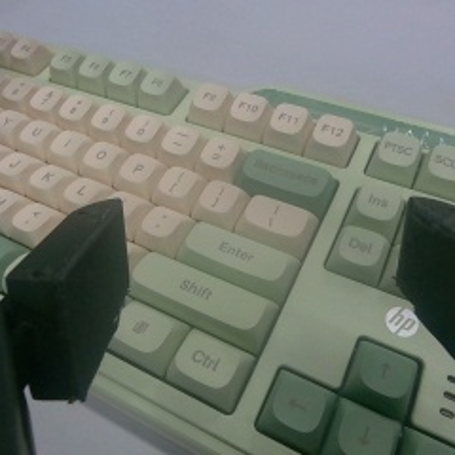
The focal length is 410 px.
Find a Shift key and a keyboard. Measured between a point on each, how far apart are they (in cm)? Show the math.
Shift key: at (198, 298), depth ≈ 13.2 cm
Keyboard: at (275, 355), depth ≈ 12.7 cm
Offset in the image plane ≈ 2.9 cm
Depth offset = 13.2 − 12.7 = 0.5 cm
Distance = √(offset in the image plane² + depth offset²) = √(2.9² + 0.5²) = 2.9 cm
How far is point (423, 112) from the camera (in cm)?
22.8
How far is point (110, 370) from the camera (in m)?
0.127
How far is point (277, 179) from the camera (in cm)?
15.5
